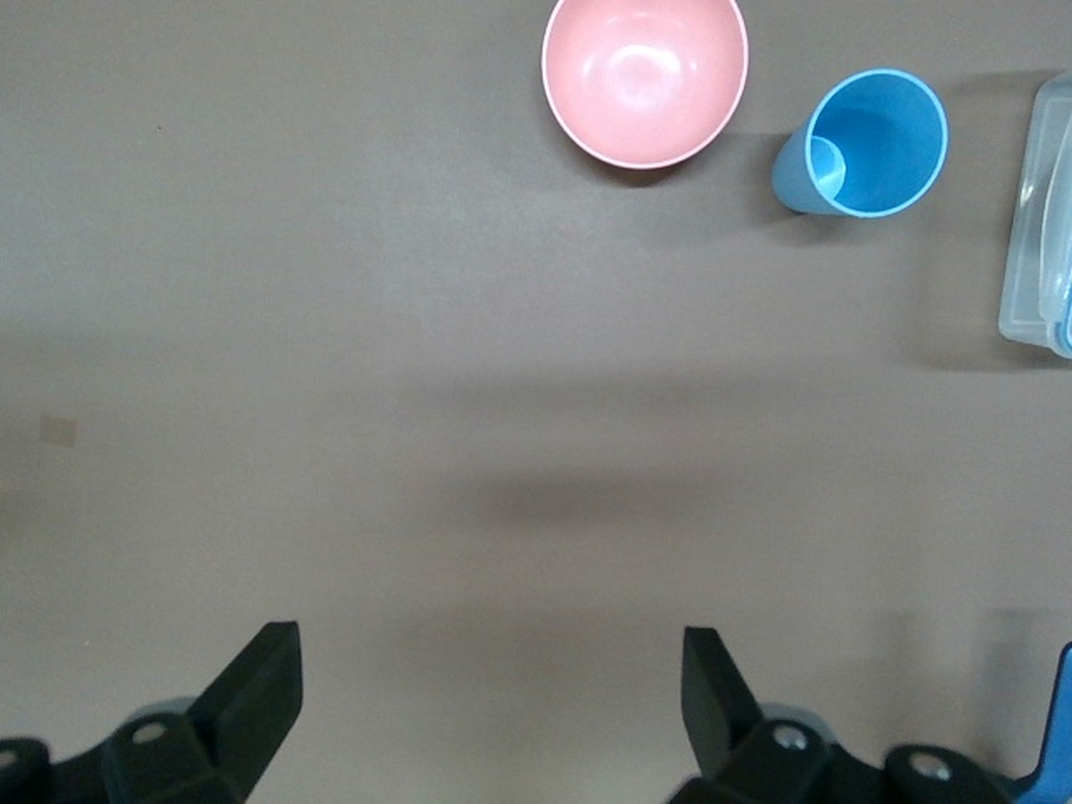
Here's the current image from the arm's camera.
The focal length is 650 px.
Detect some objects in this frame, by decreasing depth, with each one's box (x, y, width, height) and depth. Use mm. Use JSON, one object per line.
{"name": "pink bowl", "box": [543, 0, 206, 169], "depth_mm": 460}
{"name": "blue plastic cup", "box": [772, 69, 176, 149], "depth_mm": 435}

